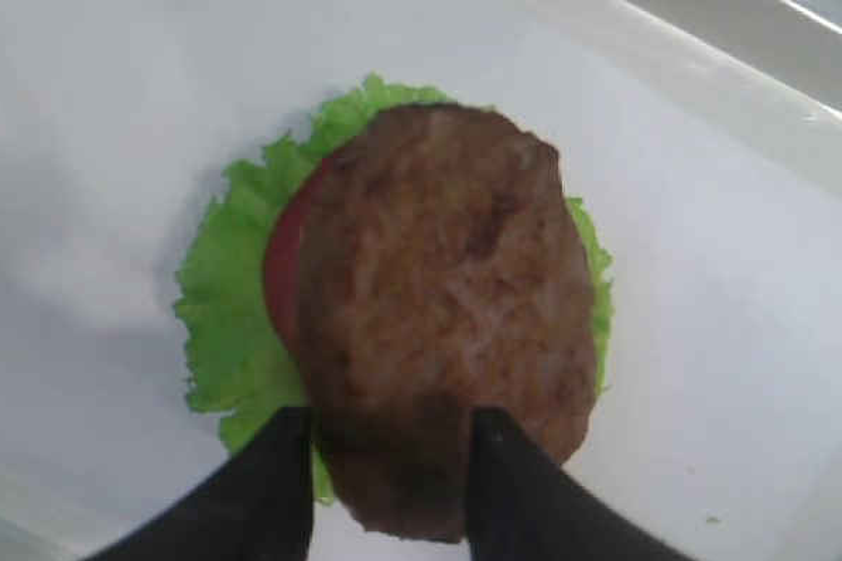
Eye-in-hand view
Relative to the jaws, the side-to-side position of the brown patty is 1.0 cm to the right.
Ignoring sideways offset, the brown patty is ahead of the fingertips along the gripper's pointing direction by 0.9 cm.
In the gripper's camera frame, the direction toward the brown patty is up.
